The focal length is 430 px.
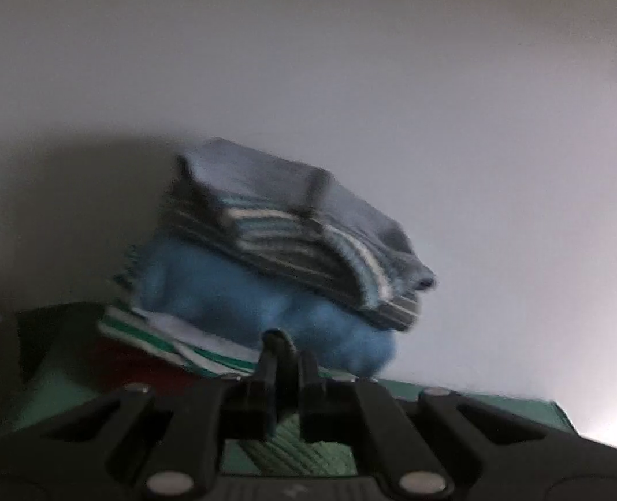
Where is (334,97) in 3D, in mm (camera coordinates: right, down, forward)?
(27, -156, 423)

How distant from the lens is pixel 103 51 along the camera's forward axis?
37.6 centimetres

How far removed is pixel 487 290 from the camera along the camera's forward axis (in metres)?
0.533

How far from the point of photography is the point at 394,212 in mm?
475

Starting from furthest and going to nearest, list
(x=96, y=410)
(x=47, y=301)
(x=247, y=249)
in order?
(x=47, y=301)
(x=247, y=249)
(x=96, y=410)

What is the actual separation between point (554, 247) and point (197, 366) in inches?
18.49

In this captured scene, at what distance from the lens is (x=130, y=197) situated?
442 mm

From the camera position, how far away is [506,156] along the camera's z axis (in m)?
0.465

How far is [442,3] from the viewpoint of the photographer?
15.29 inches

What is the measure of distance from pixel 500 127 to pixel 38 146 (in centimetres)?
52.2

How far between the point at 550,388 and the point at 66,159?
2.553 ft

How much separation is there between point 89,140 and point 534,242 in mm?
550

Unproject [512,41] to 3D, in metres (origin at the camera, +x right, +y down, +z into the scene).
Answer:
(0.231, -0.236, 0.410)

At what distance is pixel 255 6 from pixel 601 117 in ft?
1.459

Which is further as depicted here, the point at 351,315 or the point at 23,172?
the point at 23,172

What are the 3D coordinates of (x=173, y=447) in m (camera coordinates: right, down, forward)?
(-0.024, 0.034, 0.068)

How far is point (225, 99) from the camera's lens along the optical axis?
413 millimetres

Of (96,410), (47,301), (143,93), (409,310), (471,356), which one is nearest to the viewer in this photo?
(96,410)

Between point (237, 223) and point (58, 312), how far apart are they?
1.131 feet

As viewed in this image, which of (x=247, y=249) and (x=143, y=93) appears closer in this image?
(x=247, y=249)

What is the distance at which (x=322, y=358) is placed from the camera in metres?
0.333

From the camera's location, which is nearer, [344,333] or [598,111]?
[344,333]

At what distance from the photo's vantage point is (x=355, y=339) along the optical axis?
33.7 cm
